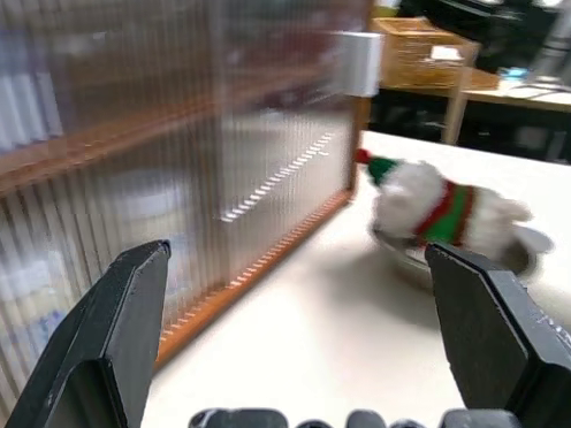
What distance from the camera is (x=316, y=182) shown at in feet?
1.517

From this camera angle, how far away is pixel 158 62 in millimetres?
255

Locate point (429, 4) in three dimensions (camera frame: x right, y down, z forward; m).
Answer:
(0.127, -0.186, 0.410)

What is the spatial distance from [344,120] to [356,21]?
0.096 m

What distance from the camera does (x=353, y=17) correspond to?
1.431 ft

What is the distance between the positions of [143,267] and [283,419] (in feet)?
0.137

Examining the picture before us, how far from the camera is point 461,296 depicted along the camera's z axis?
0.094m

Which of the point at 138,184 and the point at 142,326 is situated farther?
the point at 138,184

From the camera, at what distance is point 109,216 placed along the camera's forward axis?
0.813 feet

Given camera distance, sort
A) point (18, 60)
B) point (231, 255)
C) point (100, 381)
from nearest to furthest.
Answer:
point (100, 381)
point (18, 60)
point (231, 255)

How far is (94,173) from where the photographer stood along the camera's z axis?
0.777 feet

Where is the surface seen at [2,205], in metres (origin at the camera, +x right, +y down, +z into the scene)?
(-0.127, -0.004, 0.198)

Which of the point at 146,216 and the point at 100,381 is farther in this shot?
the point at 146,216

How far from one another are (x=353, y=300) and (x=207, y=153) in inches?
6.36

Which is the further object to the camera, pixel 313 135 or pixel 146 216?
pixel 313 135

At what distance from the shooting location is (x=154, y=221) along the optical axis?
0.280 meters

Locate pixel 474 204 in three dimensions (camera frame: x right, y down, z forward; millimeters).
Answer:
(160, -8, 387)

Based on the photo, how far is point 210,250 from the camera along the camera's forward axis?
13.30 inches

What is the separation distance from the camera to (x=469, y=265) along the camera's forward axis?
0.093m

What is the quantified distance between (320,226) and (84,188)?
0.923 feet

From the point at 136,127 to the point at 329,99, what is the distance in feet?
0.773

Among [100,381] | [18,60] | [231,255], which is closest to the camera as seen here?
[100,381]
